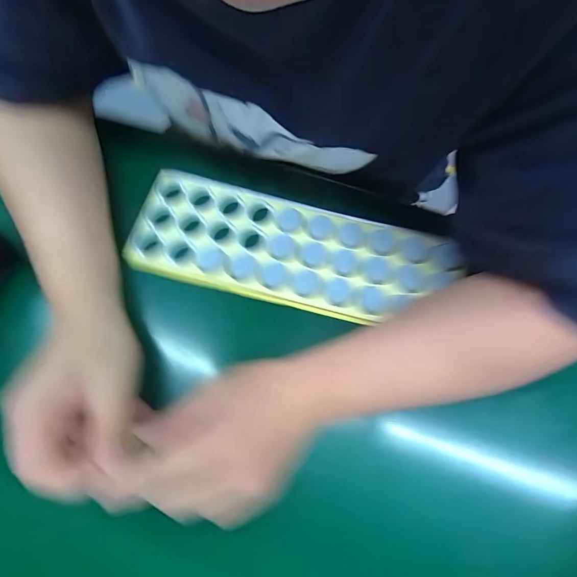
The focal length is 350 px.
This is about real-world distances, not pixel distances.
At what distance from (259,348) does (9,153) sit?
0.41 meters

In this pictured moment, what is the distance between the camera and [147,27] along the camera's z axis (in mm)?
236

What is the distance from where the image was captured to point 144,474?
0.23 metres

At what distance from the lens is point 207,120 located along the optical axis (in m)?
0.33

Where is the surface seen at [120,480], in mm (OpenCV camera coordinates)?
(-107, 123, 227)

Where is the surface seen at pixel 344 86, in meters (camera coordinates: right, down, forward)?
(0.035, -0.123, 0.217)

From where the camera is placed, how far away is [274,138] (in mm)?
287

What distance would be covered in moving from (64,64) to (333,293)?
0.32 metres

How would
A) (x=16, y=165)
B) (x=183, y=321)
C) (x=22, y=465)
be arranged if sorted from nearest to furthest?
(x=22, y=465) < (x=16, y=165) < (x=183, y=321)

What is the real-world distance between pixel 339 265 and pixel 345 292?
2.8 centimetres

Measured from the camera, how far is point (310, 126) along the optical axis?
25.8cm

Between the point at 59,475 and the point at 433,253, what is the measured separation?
34.4cm

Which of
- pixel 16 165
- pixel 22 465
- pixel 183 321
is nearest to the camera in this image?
pixel 22 465

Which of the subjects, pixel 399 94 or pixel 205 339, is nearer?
pixel 399 94

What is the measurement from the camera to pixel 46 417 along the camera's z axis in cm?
22.6

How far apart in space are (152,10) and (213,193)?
0.544ft

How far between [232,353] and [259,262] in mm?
275

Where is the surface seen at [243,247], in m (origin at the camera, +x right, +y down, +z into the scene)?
(-0.044, -0.040, 0.349)

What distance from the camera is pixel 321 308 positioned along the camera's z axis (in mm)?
329

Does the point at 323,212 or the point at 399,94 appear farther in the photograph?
the point at 323,212

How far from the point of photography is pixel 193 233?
0.35 metres

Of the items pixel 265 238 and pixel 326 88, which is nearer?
pixel 326 88

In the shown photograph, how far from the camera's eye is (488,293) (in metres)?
0.27
